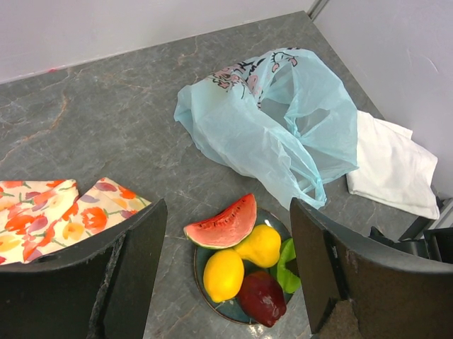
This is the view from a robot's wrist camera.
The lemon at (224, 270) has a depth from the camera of 46 centimeters.
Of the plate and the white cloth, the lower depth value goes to the plate.
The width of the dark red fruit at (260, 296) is 8 centimeters.
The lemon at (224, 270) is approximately 7 centimeters in width.
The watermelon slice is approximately 6 centimeters in width.
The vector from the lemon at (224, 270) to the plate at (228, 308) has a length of 8 centimeters.
